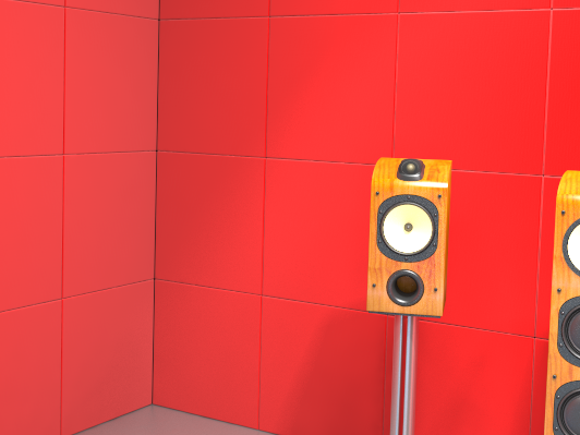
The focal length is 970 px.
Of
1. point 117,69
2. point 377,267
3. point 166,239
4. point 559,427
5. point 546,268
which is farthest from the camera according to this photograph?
point 166,239

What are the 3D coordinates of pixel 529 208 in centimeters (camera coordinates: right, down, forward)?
(73, -3, 297)

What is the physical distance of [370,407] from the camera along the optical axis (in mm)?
3318

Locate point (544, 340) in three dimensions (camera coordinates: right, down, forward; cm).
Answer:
(78, 38, 298)

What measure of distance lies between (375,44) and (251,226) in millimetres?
807

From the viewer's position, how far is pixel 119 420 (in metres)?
3.63

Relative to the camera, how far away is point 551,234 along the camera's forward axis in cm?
294

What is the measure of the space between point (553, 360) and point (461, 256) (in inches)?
29.3

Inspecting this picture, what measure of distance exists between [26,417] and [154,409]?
0.63 metres

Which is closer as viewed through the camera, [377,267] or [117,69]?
[377,267]

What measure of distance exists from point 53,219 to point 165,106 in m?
0.67

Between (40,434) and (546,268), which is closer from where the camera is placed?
(546,268)

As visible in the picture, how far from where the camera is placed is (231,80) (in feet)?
11.5

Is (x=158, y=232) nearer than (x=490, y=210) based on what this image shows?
No

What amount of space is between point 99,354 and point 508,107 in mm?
1701

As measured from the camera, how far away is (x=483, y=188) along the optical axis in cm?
304

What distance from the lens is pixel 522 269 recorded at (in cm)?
300

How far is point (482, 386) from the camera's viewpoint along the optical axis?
3100 mm

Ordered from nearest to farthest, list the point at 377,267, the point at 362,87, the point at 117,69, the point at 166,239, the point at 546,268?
the point at 377,267 < the point at 546,268 < the point at 362,87 < the point at 117,69 < the point at 166,239

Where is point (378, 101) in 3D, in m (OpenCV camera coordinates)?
(0.29, -0.38, 3.20)

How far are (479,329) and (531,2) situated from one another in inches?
40.5

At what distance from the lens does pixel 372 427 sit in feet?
10.9

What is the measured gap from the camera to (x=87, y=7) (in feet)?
10.9
